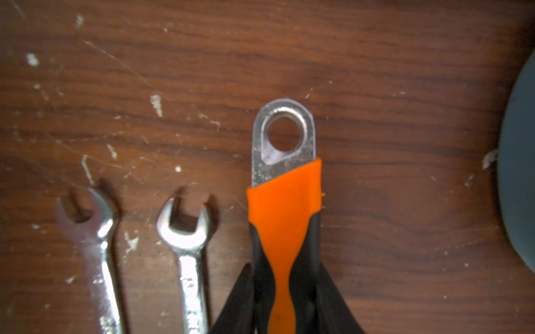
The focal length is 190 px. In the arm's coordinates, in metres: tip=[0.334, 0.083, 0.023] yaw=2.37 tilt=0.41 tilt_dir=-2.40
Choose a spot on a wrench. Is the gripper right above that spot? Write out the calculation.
Wrench: pixel (92, 233)
Spot straight below the gripper: (273, 274)
Gap right in the picture ≈ -0.091 m
Gap up in the picture ≈ 0.019 m
Picture right, in the arm's axes = (cos(yaw), sin(yaw)) = (cos(2.37), sin(2.37)) = (-0.717, 0.697)
Picture up, in the arm's axes = (-sin(yaw), cos(yaw)) = (-0.697, -0.717)
Move = gap right × picture right + gap up × picture up = -0.091 × (-0.717, 0.697) + 0.019 × (-0.697, -0.717) = (0.052, -0.077) m
New position = tip + move = (0.334, 0.083) + (0.052, -0.077) = (0.386, 0.006) m
Length of the move = √(0.052² + (-0.077)²) = 0.093 m
Lined up (within 0.02 m)? 0.093 ≥ 0.02, so no
